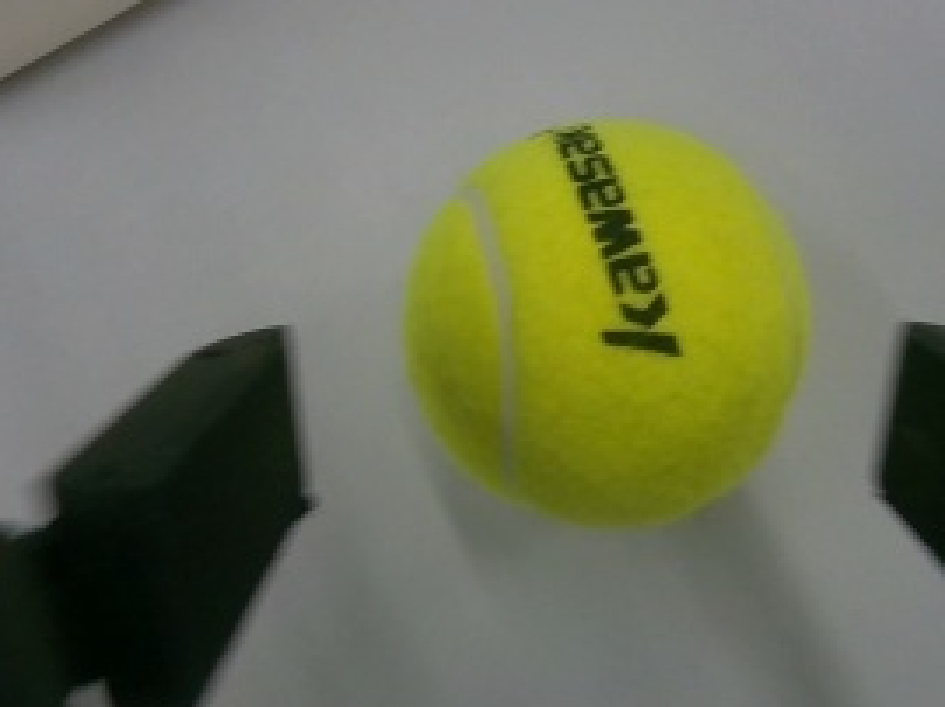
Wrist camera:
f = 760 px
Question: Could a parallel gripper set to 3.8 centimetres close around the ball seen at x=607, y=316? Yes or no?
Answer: No.

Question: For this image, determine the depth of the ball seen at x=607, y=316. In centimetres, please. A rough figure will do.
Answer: ~10 centimetres.

